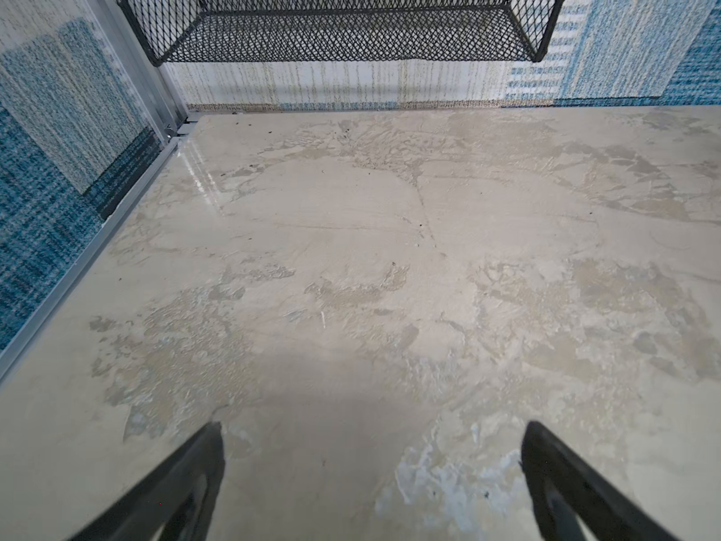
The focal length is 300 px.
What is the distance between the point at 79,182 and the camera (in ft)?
0.95

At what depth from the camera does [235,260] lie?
0.757 feet

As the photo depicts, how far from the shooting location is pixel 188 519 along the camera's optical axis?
0.274ft

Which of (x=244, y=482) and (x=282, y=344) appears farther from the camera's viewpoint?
(x=282, y=344)

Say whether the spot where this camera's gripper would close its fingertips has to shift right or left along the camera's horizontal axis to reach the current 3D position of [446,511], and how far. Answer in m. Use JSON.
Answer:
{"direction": "right", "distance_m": 0.034}

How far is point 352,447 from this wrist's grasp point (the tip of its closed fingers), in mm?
67

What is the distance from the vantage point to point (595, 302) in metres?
0.19

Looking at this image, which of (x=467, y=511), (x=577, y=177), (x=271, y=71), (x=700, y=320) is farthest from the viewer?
(x=271, y=71)

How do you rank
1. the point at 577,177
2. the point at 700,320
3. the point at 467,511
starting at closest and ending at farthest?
the point at 467,511 → the point at 700,320 → the point at 577,177

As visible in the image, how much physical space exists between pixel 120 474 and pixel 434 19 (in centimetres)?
38.5

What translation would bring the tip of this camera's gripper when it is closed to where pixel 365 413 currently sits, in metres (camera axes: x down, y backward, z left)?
(0.023, -0.066, 0.002)

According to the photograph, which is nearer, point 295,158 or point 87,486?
point 87,486

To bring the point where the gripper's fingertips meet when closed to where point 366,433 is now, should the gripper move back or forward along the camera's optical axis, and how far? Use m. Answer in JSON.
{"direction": "forward", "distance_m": 0.060}

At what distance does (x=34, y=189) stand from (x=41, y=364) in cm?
15.1

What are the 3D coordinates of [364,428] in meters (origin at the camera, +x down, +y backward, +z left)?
(0.076, -0.158, -0.002)

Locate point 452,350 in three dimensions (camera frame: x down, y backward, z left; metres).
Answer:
(0.044, -0.178, -0.055)

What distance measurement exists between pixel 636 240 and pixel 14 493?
39.3 cm

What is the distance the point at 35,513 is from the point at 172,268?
135 mm

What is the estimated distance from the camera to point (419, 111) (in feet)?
1.13

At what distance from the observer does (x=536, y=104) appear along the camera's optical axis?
1.098ft

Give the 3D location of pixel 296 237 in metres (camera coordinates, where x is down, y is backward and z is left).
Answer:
(-0.025, -0.240, 0.050)

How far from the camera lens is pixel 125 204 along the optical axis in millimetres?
290

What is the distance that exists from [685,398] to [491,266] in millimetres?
118

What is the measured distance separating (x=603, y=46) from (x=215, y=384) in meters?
0.51

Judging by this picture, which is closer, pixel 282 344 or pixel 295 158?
pixel 282 344

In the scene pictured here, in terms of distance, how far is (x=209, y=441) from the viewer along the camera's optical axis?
0.09 metres

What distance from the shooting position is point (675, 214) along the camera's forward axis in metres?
0.23
